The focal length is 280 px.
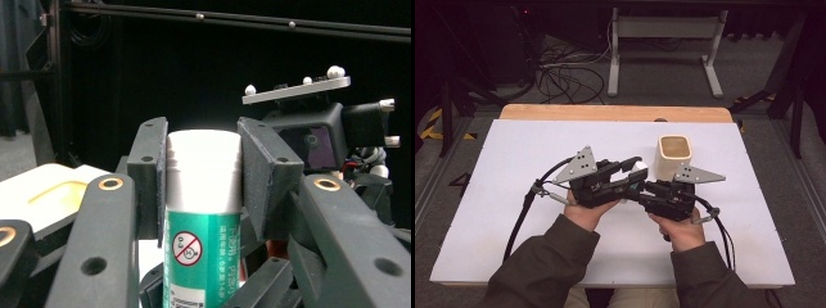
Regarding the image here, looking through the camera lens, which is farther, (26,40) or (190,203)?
(26,40)

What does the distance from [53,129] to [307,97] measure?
1.371 metres

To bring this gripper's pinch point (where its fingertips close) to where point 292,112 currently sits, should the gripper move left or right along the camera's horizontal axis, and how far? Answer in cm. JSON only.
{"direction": "right", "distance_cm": 5.3}

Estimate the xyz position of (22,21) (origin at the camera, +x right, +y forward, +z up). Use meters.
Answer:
(-1.442, 2.070, 1.051)

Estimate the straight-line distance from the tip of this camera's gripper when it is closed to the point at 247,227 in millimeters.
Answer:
63

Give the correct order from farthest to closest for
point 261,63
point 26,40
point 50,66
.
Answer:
point 26,40 > point 50,66 > point 261,63

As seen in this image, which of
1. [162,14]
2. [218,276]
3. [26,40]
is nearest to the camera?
[218,276]

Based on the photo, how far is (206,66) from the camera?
900 millimetres

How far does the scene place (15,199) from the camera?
1.409 ft

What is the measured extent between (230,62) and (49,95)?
89.5 centimetres

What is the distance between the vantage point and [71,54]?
116.8 cm

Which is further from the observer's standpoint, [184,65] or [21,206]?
[184,65]

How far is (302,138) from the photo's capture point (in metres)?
0.152

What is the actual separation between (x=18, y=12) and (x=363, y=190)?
8.742ft

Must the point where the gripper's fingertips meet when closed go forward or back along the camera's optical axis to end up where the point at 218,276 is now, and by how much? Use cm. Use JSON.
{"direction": "back", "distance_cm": 2.6}

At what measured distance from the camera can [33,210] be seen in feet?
1.335

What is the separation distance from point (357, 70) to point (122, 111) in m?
0.806

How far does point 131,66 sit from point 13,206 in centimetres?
74.6

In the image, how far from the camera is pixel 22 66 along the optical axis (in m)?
2.134

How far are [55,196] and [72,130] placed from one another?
0.919m

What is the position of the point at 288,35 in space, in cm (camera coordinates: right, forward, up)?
(22.9, 79.7, 33.2)

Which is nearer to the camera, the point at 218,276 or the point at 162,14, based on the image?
the point at 218,276

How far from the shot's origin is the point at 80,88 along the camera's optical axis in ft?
3.865

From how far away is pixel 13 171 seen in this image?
1.706 m

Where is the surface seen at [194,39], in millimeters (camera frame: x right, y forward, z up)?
(-37, 902, 373)

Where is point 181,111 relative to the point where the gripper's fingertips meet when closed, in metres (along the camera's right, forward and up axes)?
(-0.081, 0.868, 0.146)

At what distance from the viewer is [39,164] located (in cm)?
137.2
